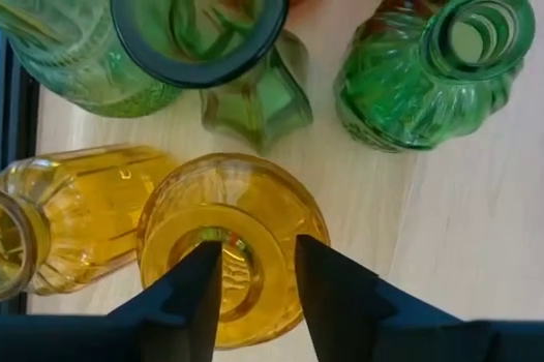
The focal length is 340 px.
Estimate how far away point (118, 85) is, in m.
0.130
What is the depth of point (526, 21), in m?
0.096
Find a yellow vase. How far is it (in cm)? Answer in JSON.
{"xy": [35, 232], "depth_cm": 10.5}
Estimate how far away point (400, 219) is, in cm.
18.1
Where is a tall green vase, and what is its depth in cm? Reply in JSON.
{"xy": [433, 65], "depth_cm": 10.8}
